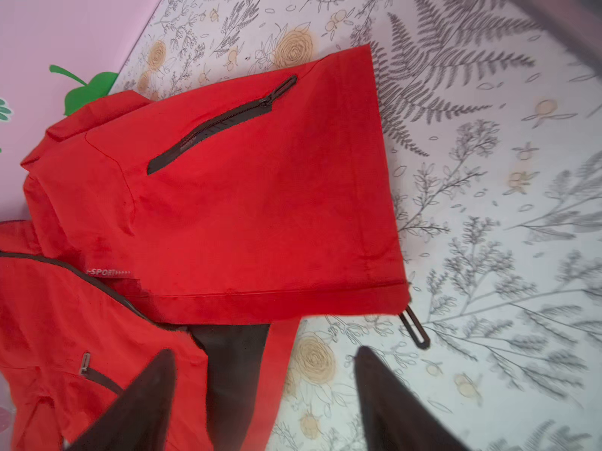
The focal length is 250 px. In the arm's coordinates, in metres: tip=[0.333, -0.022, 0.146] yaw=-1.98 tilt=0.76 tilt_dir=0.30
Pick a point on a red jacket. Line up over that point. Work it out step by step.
Red jacket: pixel (213, 198)
Going straight down, the gripper lands at: (347, 305)
Error right in the picture ≈ -0.119 m
Error up in the picture ≈ 0.087 m
Picture right, in the arm's axes = (cos(yaw), sin(yaw)) = (cos(-1.98), sin(-1.98)) = (-0.398, -0.917)
Picture up, in the arm's axes = (-sin(yaw), cos(yaw)) = (0.917, -0.398)
Move = error right * picture right + error up * picture up = -0.119 * (-0.398, -0.917) + 0.087 * (0.917, -0.398) = (0.127, 0.074) m
Target = tip + move = (0.333, -0.022) + (0.127, 0.074) = (0.460, 0.052) m
Length of the move = sqrt(0.127^2 + 0.074^2) = 0.147 m
Lined up to begin with (within 0.02 m)? 0.147 >= 0.02, so no
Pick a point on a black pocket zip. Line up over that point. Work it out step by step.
Black pocket zip: pixel (259, 107)
Going straight down, the gripper lands at: (347, 305)
Error right in the picture ≈ -0.067 m
Error up in the picture ≈ 0.159 m
Picture right, in the arm's axes = (cos(yaw), sin(yaw)) = (cos(-1.98), sin(-1.98)) = (-0.398, -0.917)
Picture up, in the arm's axes = (-sin(yaw), cos(yaw)) = (0.917, -0.398)
Move = error right * picture right + error up * picture up = -0.067 * (-0.398, -0.917) + 0.159 * (0.917, -0.398) = (0.172, -0.002) m
Target = tip + move = (0.333, -0.022) + (0.172, -0.002) = (0.505, -0.024) m
Length of the move = sqrt(0.172^2 + (-0.002)^2) = 0.172 m
Lined up to begin with (within 0.02 m)? 0.172 >= 0.02, so no
